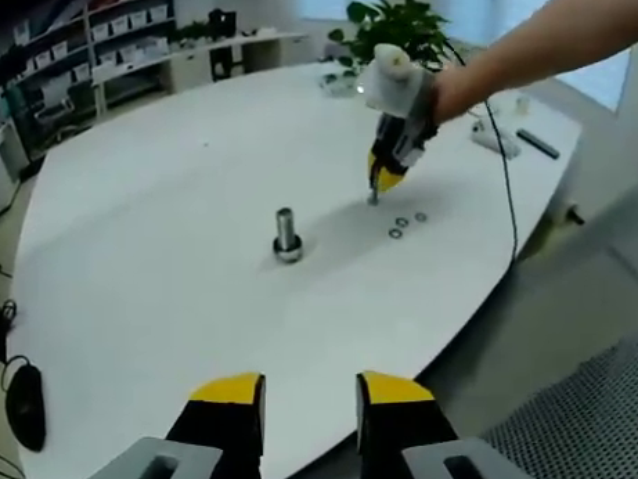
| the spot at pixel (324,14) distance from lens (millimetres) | 2827 |
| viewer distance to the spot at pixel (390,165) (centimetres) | 37.0 |
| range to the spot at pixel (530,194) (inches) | 19.5 |
